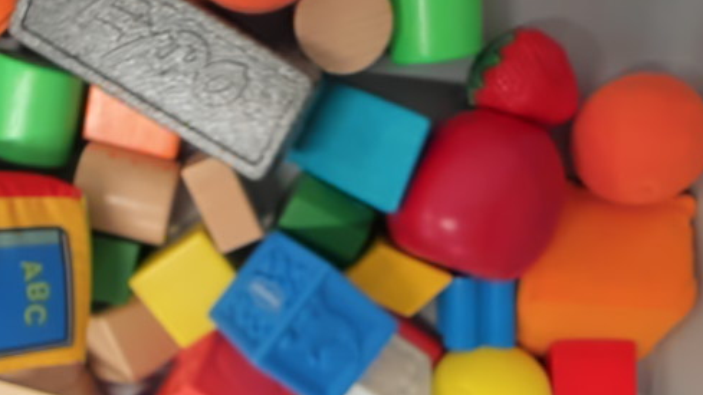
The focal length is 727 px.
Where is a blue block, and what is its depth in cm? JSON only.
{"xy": [302, 319], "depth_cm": 30.9}
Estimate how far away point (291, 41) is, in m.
0.35
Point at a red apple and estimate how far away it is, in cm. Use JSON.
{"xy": [483, 194], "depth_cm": 31.1}
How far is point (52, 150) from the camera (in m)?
0.34
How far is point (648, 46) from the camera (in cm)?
35.9
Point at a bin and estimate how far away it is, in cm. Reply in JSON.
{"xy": [688, 0], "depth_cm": 35.2}
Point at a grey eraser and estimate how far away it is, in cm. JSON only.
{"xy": [163, 51], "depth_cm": 30.3}
